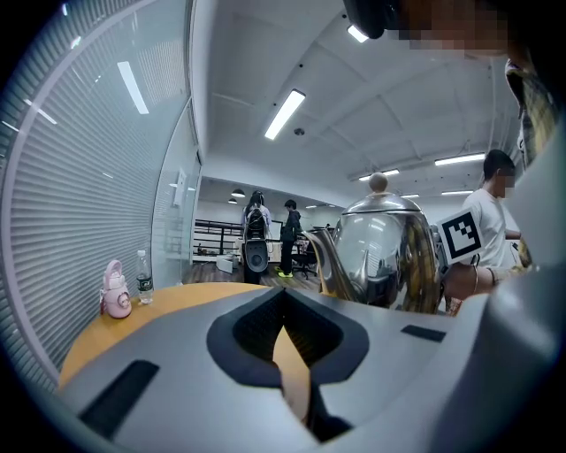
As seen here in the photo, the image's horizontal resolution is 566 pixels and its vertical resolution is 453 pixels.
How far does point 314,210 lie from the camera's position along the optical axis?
6207mm

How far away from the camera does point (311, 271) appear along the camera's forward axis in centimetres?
320.2

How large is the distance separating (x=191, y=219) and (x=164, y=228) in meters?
1.645

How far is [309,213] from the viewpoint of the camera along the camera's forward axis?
20.521ft

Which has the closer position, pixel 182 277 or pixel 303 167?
pixel 182 277

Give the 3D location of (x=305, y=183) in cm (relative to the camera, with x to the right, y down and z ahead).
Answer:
(75.2, -134.5, 420.4)

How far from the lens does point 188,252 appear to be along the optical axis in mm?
2581

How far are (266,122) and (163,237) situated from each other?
10.382 feet

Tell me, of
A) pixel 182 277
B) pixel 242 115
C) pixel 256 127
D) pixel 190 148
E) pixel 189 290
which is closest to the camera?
pixel 189 290

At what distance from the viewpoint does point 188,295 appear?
54.3 centimetres

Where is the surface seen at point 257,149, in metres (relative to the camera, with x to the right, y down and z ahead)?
(-0.693, -2.127, 3.416)

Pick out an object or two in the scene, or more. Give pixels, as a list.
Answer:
- water bottle [145, 279]
- spout [325, 257]
- small pink flask [115, 292]

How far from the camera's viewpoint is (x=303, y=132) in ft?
6.802

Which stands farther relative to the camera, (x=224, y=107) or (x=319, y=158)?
(x=319, y=158)

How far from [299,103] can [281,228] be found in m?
2.335

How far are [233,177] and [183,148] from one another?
1.933 m

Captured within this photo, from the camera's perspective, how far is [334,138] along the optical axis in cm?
316.7

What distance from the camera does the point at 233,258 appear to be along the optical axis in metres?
2.893
